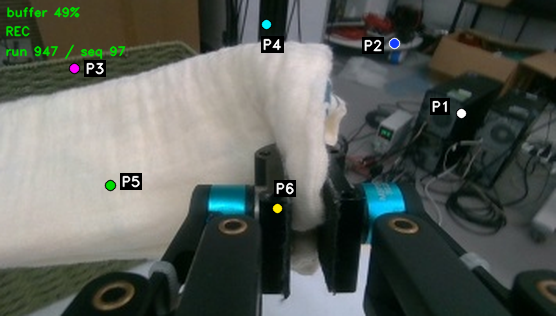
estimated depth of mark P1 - 1.39 m.
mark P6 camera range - 0.08 m.
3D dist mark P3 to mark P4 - 0.96 m.
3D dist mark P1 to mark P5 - 1.50 m.
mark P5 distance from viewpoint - 0.13 m.
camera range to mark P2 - 2.70 m.
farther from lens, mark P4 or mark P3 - Mark P4.
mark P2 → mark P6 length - 2.92 m.
